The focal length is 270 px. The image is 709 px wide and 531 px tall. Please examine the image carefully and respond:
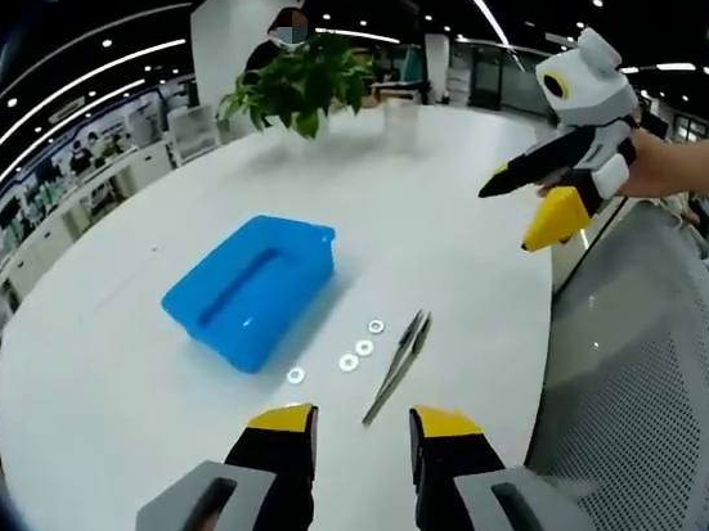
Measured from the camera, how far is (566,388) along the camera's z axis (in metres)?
0.172

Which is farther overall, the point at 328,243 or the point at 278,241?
the point at 278,241

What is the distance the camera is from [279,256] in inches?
13.55

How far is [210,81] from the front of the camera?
2456mm

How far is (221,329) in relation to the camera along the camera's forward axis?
0.258 metres

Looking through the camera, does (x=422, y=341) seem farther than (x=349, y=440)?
Yes

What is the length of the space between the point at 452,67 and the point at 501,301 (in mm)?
6019

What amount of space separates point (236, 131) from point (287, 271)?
9.150 ft

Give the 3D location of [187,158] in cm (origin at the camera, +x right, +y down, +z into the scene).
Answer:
(-161.7, -103.7, 211.3)

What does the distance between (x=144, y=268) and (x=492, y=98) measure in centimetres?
624.8

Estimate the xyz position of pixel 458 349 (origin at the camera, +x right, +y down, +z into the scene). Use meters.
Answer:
(0.093, 0.075, 0.223)

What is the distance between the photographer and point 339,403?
0.644 ft

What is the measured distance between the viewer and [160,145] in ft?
6.002

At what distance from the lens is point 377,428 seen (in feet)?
0.582

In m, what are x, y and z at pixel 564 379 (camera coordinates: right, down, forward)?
(0.195, 0.106, 0.181)

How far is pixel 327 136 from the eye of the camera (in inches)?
32.41

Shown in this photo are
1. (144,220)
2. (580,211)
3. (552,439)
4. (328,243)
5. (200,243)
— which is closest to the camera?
(580,211)

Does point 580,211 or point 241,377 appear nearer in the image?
point 580,211

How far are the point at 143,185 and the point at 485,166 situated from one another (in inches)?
102.65

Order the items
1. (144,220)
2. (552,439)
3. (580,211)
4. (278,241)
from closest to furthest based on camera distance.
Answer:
(580,211), (552,439), (278,241), (144,220)

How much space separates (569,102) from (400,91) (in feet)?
6.073

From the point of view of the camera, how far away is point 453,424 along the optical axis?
0.081m

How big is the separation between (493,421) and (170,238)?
21.73 inches
